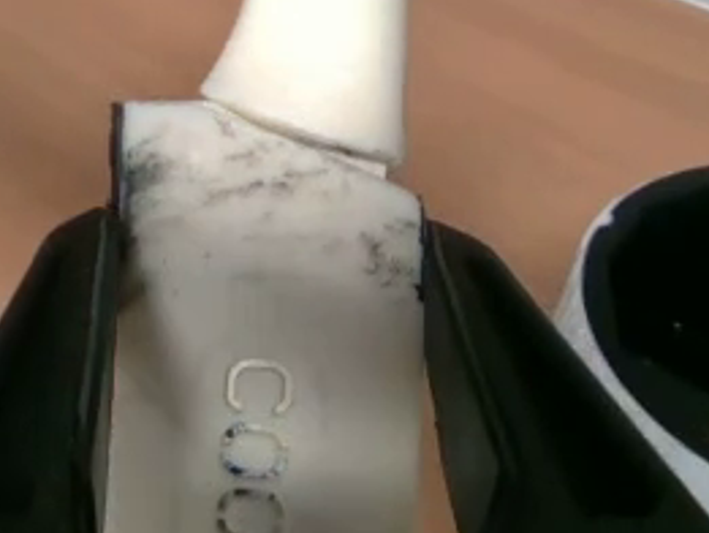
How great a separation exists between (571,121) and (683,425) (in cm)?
44.2

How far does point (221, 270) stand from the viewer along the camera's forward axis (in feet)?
0.456

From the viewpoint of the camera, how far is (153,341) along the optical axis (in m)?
0.136

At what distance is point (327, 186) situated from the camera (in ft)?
0.471

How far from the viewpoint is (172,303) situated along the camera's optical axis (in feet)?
0.450

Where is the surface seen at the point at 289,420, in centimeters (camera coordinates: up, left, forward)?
(-2.4, 1.1, 13.6)

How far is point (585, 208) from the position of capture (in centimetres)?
60.8

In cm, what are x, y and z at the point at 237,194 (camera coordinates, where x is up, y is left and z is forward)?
(1.2, 1.9, 14.1)

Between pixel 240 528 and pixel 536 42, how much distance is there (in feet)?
2.208

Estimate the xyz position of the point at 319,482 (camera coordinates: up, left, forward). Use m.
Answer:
(-0.033, 0.006, 0.134)

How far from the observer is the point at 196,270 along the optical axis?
0.138 m

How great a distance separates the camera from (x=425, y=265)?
0.141 m

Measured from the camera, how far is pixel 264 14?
0.474 ft

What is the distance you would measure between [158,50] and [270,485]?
2.177ft

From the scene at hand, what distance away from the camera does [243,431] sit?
0.136 meters
